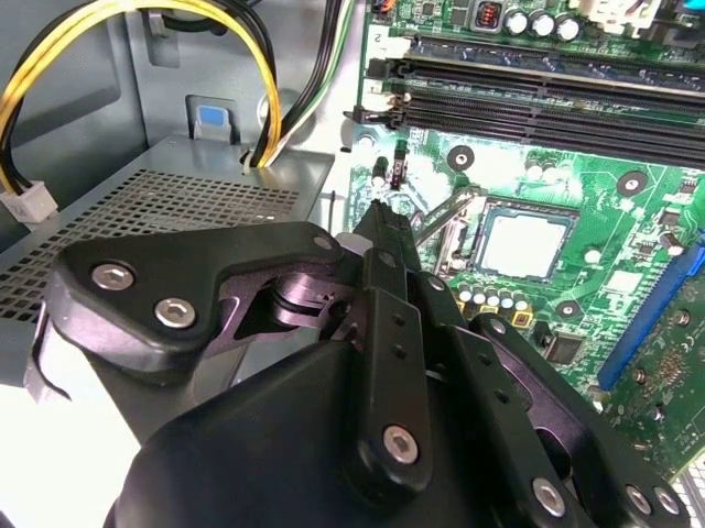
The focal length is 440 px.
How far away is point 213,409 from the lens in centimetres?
6.4

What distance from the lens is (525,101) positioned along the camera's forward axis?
176 mm

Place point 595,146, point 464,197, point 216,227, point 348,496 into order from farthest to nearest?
point 464,197 > point 595,146 > point 216,227 > point 348,496

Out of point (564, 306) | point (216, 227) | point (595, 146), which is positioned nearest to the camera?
point (216, 227)

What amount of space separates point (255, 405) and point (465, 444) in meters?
0.04

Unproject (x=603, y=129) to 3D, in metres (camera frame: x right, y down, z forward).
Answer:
(0.102, -0.053, 0.175)

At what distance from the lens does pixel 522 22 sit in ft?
0.50

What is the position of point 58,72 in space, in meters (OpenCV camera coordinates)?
(-0.108, -0.070, 0.160)

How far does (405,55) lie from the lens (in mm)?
148

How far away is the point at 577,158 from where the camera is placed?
0.19 meters

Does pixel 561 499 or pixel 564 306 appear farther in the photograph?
pixel 564 306

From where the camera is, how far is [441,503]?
67 millimetres

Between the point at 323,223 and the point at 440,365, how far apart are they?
0.15m

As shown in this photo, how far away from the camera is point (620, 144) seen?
17.7cm

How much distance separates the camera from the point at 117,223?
0.15 m

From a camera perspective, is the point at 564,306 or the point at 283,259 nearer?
the point at 283,259

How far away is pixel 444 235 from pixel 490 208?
2.7 centimetres

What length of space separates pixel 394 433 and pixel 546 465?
1.14 inches

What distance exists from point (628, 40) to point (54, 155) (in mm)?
223

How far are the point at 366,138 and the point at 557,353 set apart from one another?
0.17 metres

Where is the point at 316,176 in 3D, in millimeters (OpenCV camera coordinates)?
(-16, -38, 198)

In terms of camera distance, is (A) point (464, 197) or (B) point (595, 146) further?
(A) point (464, 197)

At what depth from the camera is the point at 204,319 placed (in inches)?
2.90
